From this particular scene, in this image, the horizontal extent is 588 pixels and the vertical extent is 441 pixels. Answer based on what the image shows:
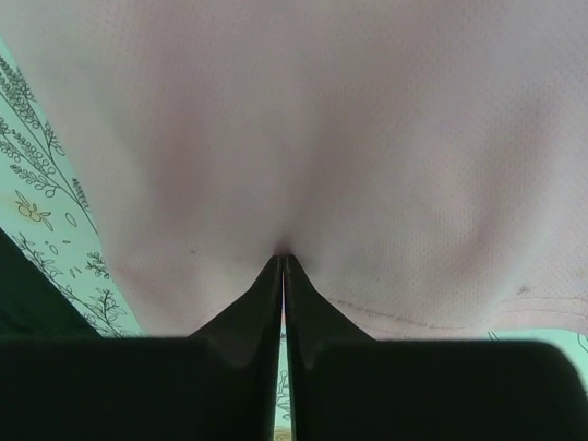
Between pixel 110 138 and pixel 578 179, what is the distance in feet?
0.43

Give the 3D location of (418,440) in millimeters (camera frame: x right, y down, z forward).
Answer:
(9, 15, 30)

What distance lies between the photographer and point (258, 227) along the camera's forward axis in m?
0.14

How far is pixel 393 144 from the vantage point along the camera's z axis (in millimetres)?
114

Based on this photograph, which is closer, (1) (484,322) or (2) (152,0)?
(2) (152,0)

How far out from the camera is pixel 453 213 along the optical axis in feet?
0.41

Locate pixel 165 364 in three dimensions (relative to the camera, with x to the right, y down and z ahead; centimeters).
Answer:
(-1.0, 1.1, 3.3)

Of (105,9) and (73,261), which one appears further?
(73,261)

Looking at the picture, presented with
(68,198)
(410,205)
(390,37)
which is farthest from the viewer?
(68,198)

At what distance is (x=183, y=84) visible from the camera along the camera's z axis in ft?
0.37

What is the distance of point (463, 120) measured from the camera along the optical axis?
0.11 metres

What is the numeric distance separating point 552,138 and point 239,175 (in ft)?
0.28

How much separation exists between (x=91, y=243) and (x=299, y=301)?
103mm

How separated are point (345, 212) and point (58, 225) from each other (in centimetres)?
10.9

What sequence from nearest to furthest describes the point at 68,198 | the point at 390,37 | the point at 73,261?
the point at 390,37, the point at 68,198, the point at 73,261

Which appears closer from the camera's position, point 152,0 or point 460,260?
point 152,0

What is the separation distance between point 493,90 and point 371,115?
29 millimetres

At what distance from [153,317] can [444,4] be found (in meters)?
0.16

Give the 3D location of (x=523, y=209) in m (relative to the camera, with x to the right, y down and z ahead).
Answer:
(0.064, -0.003, 0.120)

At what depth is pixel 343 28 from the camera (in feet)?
0.32

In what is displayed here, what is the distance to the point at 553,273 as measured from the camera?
13.3cm

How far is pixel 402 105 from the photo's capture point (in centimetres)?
10.6

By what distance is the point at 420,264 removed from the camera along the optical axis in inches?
5.47
